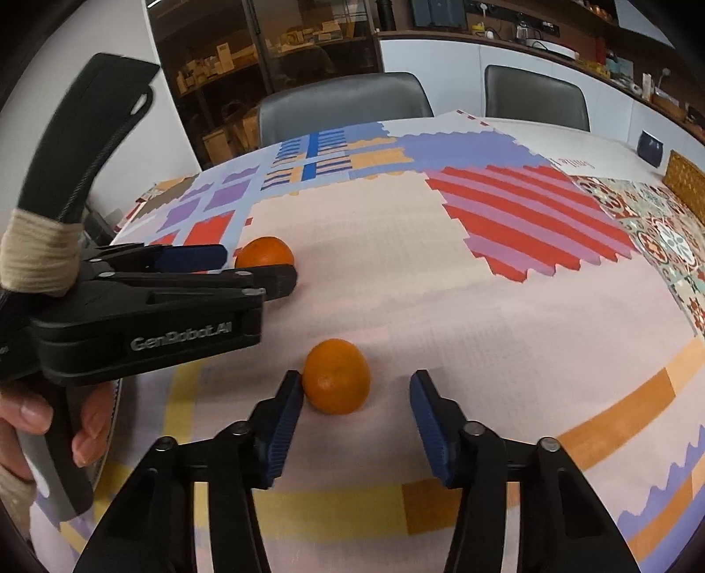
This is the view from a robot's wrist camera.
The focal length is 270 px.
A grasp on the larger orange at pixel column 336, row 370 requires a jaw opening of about 2.9 centimeters.
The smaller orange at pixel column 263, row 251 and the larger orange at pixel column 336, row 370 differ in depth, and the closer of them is the larger orange.
